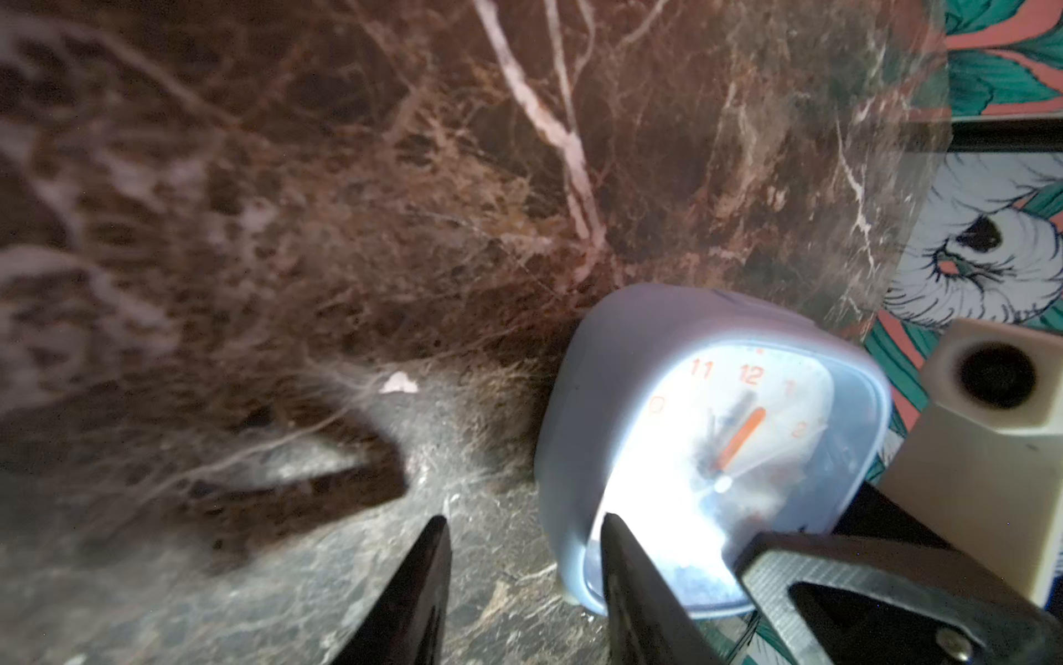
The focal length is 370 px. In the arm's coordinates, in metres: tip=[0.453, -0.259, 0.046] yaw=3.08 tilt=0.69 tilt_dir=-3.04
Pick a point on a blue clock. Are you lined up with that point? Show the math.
Blue clock: at (708, 436)
Spot straight below the gripper: (469, 475)
Error right in the image ≈ 0.069 m
Error up in the image ≈ 0.003 m
Image right, in the arm's axes = (cos(yaw), sin(yaw)) = (cos(3.08), sin(3.08)) = (-0.998, 0.062)
Image up, in the arm's axes = (-sin(yaw), cos(yaw)) = (-0.062, -0.998)
Move = error right × image right + error up × image up = 0.069 × (-0.998, 0.062) + 0.003 × (-0.062, -0.998) = (-0.069, 0.001) m
New position = tip + move = (0.453, -0.259) + (-0.069, 0.001) = (0.384, -0.258) m
Length of the move = √((-0.069)² + 0.001²) = 0.069 m
Lined up (within 0.02 m)? 0.069 ≥ 0.02, so no
